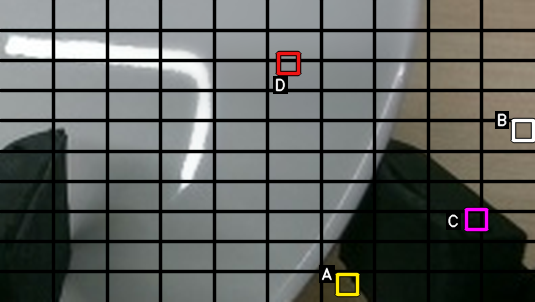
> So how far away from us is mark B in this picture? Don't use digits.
fifteen centimetres
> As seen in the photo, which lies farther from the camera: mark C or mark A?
mark A
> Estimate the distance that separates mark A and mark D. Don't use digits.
seven centimetres
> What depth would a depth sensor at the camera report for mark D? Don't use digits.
nine centimetres
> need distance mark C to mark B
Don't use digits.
nine centimetres
